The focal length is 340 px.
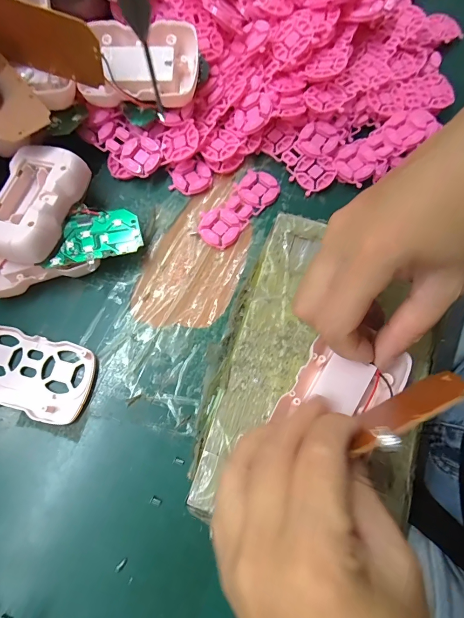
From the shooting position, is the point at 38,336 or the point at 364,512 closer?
the point at 364,512

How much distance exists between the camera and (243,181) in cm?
29.1

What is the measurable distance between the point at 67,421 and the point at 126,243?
0.129 meters

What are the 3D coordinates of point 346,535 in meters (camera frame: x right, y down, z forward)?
(0.037, 0.074, 0.100)

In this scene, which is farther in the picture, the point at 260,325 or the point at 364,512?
the point at 260,325

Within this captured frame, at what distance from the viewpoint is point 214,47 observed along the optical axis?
29.7 cm

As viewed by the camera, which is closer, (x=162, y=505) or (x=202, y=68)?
(x=162, y=505)

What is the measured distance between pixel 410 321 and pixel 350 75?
228 millimetres

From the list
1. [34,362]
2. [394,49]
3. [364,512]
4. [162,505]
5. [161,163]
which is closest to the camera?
[364,512]

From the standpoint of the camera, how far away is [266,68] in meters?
0.296

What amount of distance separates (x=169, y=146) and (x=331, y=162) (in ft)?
0.422

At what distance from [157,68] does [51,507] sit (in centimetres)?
31.0

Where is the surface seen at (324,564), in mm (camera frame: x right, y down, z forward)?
(28, 79, 94)

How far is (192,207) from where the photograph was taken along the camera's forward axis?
284 millimetres

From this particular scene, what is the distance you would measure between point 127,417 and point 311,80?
0.289 metres

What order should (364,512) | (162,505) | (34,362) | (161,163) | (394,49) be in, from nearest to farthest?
(364,512) → (162,505) → (34,362) → (161,163) → (394,49)

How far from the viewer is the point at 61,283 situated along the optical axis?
25.6 cm

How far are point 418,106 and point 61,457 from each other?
38.0 centimetres

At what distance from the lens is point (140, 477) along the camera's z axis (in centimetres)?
20.3

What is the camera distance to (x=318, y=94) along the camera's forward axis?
29.6 cm

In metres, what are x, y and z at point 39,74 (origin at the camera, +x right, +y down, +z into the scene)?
(-0.134, -0.157, 0.259)

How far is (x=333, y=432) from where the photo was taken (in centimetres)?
13.5

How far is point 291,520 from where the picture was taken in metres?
0.109
